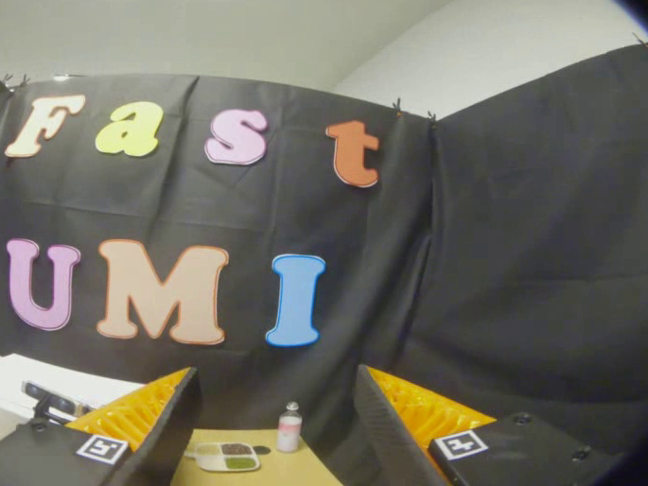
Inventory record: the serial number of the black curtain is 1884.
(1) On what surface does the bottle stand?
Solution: A yellowish-tan tabletop.
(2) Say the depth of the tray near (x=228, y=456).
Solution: about 55.6 cm
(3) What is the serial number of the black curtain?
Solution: The serial number of the black curtain is 1884.
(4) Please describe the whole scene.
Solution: A black curtain hung across the background carries colourful letters that spell "Fast UMI". Below it, a small table holds a bottle and a pale divided tray with contents in its compartments. The two orange and black jaws of a gripper extend into view from the lower edge, each bearing a black and white square marker.
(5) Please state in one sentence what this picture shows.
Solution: The picture shows a two-jawed gripper facing a small table with a bottle and a divided tray, in front of a black curtain decorated with colourful letters.
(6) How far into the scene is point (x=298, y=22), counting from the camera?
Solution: about 159.1 cm
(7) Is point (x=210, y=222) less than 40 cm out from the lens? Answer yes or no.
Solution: no
